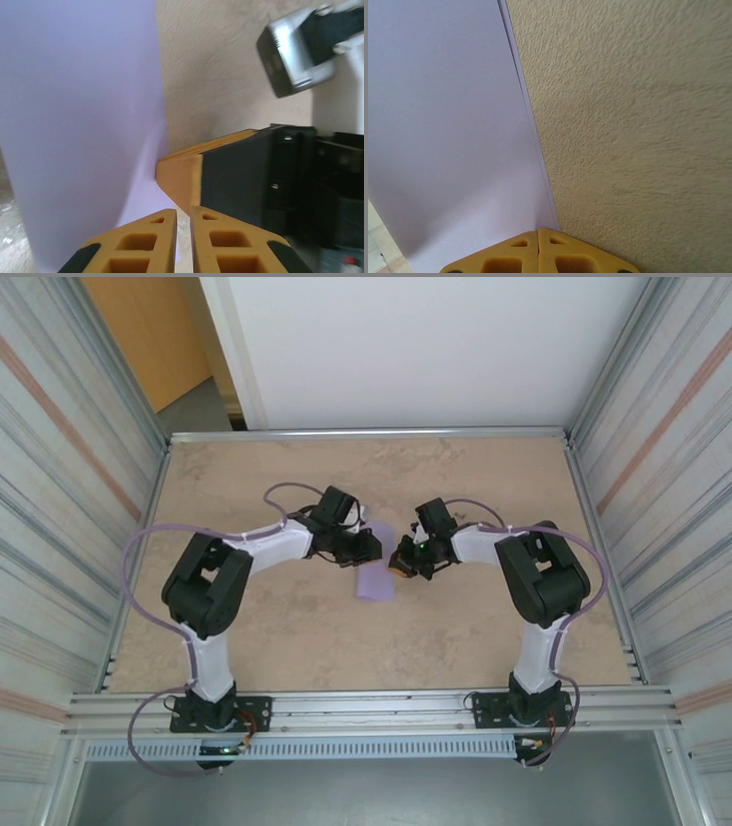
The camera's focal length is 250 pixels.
Laterally, the paper @ (x=432, y=127) lies away from the gripper tips by 4.7 centimetres to the left.
The axial distance from the jaws to the paper @ (x=432, y=127) is 3.2 centimetres.
